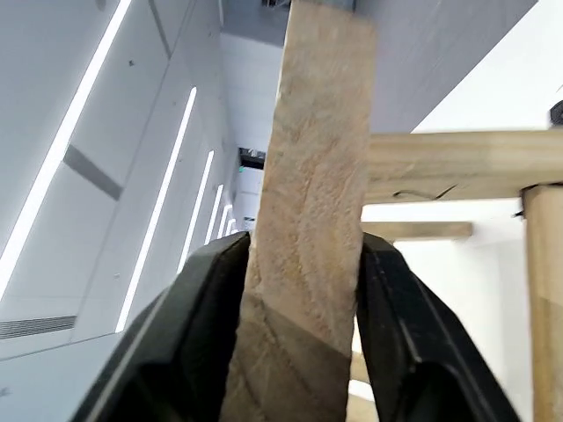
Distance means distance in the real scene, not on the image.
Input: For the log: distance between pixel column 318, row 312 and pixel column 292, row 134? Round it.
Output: About 0.05 meters.
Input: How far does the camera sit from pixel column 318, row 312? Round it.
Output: About 0.07 meters.
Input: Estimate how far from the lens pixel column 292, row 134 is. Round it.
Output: About 0.08 meters.
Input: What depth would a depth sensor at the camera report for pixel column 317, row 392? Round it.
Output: About 0.06 meters.
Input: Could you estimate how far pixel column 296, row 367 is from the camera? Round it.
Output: About 0.06 meters.
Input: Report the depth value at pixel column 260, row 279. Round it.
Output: About 0.07 meters.
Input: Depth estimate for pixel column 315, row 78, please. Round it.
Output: About 0.09 meters.
